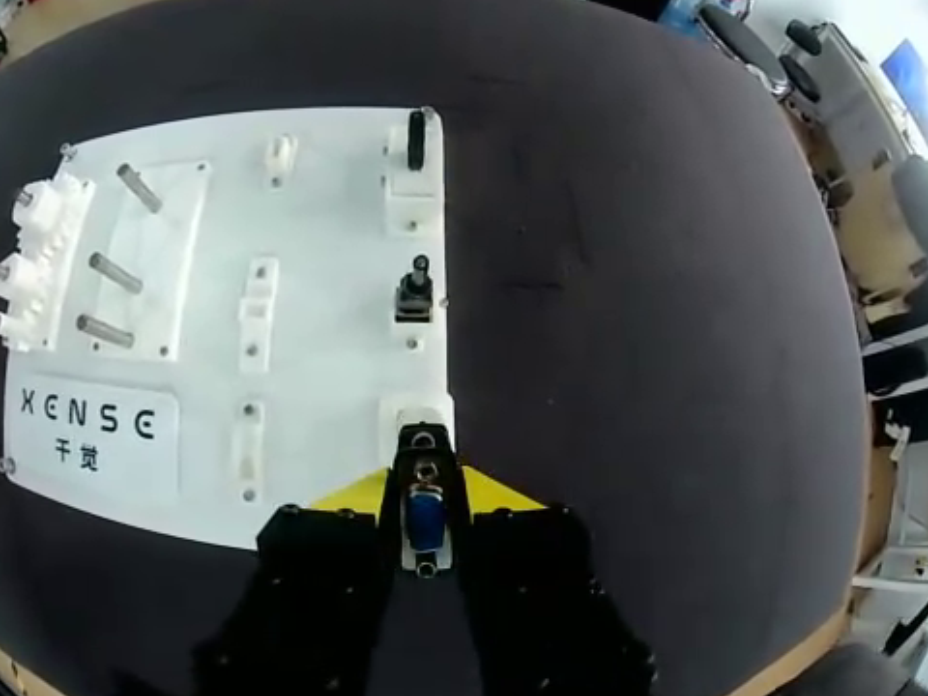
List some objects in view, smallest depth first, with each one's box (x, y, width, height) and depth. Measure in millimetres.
metal peg: [89, 251, 54, 43], 138 mm
metal peg: [75, 315, 60, 33], 149 mm
metal peg: [116, 162, 46, 51], 154 mm
black connector: [394, 255, 39, 68], 174 mm
white plastic block: [230, 398, 35, 110], 175 mm
white board: [2, 108, 450, 441], 193 mm
white plastic block: [383, 110, 62, 128], 195 mm
white plastic block: [265, 133, 33, 55], 199 mm

